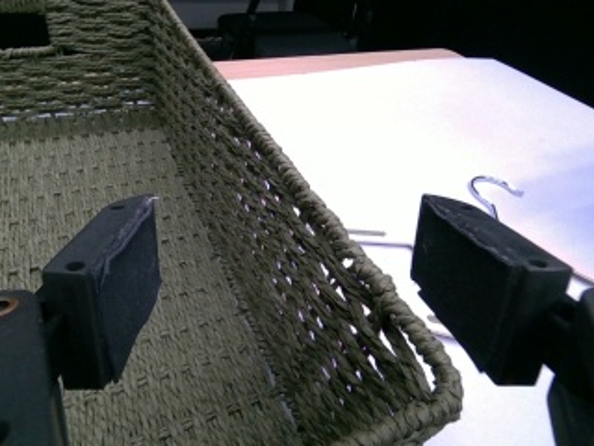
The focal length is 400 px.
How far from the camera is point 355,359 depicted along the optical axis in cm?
14.9

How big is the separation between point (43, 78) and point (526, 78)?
70.6cm

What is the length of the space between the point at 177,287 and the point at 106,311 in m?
0.189

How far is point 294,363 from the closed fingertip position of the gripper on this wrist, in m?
0.118

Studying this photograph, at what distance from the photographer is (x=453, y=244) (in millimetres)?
90

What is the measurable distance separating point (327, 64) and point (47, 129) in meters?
0.401

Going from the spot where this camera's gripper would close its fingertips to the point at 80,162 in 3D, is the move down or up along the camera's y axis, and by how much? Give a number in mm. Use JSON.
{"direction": "up", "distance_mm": 46}

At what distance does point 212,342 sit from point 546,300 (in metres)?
0.190

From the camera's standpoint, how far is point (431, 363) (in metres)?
0.119

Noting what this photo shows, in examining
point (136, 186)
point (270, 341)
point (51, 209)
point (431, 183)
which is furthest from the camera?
point (431, 183)

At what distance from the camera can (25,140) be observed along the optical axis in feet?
1.088

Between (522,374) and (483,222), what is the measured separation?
0.031 metres

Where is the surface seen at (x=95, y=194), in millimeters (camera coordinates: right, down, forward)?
(-157, -22, 301)

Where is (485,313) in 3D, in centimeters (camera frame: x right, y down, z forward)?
(3.6, 1.8, 8.2)

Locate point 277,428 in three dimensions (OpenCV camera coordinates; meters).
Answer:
(-0.010, 0.105, 0.205)

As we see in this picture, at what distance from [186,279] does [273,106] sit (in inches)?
10.66

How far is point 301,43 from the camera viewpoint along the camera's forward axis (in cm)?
112.7

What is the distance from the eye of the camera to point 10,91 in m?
0.331

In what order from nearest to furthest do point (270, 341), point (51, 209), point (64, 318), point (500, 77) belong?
point (64, 318)
point (270, 341)
point (51, 209)
point (500, 77)

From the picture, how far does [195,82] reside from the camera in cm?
26.3

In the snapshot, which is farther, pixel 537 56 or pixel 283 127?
pixel 537 56

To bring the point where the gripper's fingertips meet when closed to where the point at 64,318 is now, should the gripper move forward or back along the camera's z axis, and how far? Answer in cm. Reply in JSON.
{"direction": "back", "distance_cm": 3.9}

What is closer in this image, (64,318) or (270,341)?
(64,318)

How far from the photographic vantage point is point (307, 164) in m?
0.392

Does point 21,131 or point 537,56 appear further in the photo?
point 537,56

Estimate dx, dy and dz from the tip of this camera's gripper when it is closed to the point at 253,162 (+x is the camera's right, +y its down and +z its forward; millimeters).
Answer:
(-18, -26, 97)

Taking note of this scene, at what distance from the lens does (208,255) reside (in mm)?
278
